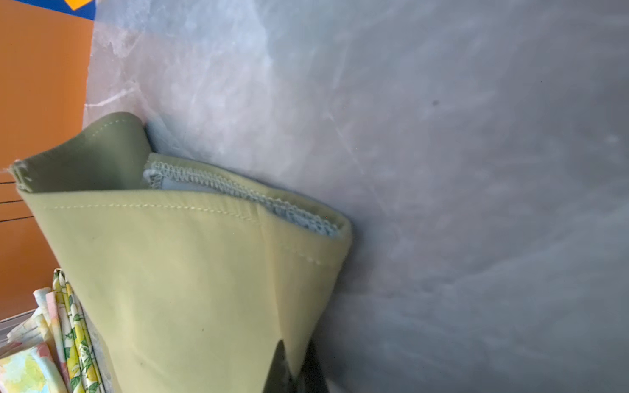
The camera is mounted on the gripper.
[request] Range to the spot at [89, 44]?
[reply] The distance between the lens and the spot at [89, 44] is 24.0 centimetres.
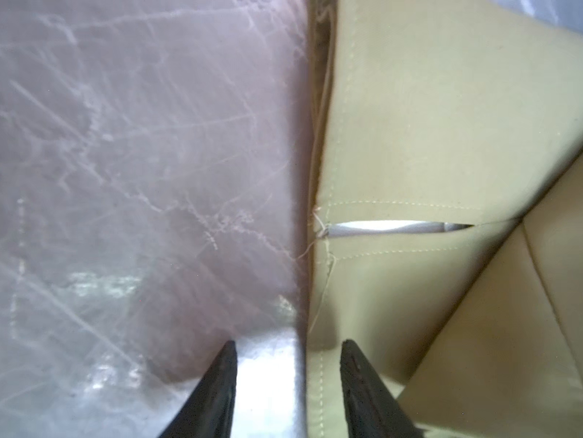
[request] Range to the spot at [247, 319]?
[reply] The distance between the lens and the spot at [247, 319] is 9.9 centimetres.
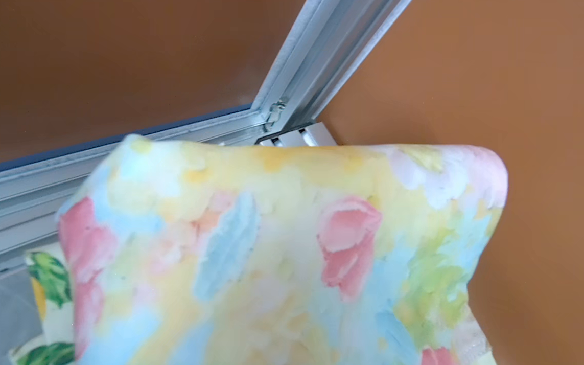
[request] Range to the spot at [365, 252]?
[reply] The distance between the lens and the spot at [365, 252] is 11.6 centimetres.
